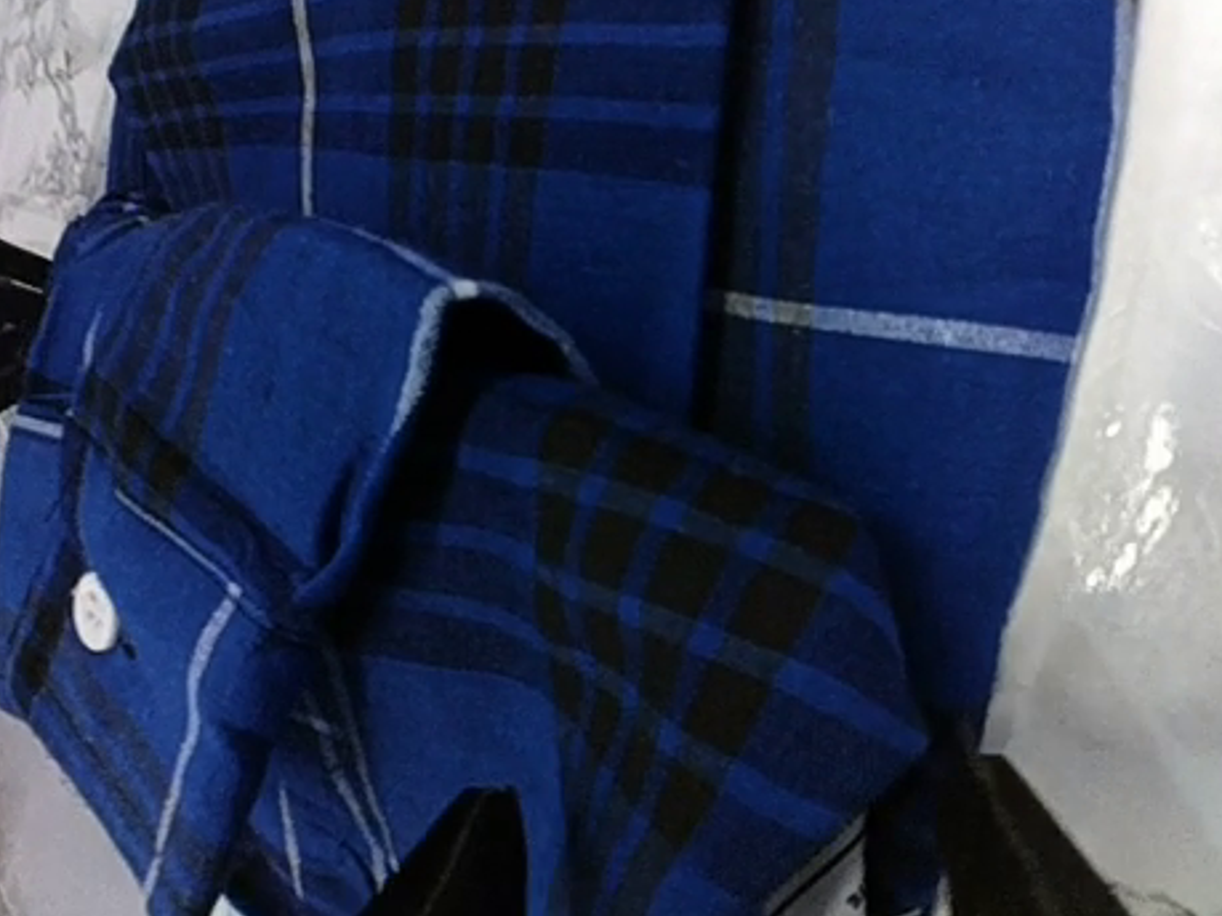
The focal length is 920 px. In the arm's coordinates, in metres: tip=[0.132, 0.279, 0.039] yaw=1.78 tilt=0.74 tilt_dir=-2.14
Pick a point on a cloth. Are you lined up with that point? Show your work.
Cloth: at (413, 571)
Where the gripper would land, going straight down: (712, 829)
Error right in the image ~ -0.037 m
Error up in the image ~ 0.027 m
Image right, in the arm's axes = (cos(yaw), sin(yaw)) = (cos(1.78), sin(1.78)) = (-0.208, 0.978)
Image up, in the arm's axes = (-sin(yaw), cos(yaw)) = (-0.978, -0.208)
Move = error right * image right + error up * image up = -0.037 * (-0.208, 0.978) + 0.027 * (-0.978, -0.208) = (-0.019, -0.042) m
New position = tip + move = (0.132, 0.279) + (-0.019, -0.042) = (0.113, 0.237) m
Distance to move = sqrt((-0.019)**2 + (-0.042)**2) = 0.046 m
Lined up (within 0.02 m)? 0.046 >= 0.02, so no
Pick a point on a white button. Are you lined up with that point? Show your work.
White button: at (94, 611)
Where the gripper would land, going straight down: (712, 829)
Error right in the image ~ -0.094 m
Error up in the image ~ 0.016 m
Image right, in the arm's axes = (cos(yaw), sin(yaw)) = (cos(1.78), sin(1.78)) = (-0.208, 0.978)
Image up, in the arm's axes = (-sin(yaw), cos(yaw)) = (-0.978, -0.208)
Move = error right * image right + error up * image up = -0.094 * (-0.208, 0.978) + 0.016 * (-0.978, -0.208) = (0.004, -0.095) m
New position = tip + move = (0.132, 0.279) + (0.004, -0.095) = (0.136, 0.184) m
Distance to move = sqrt(0.004**2 + (-0.095)**2) = 0.095 m
Lined up (within 0.02 m)? 0.095 >= 0.02, so no
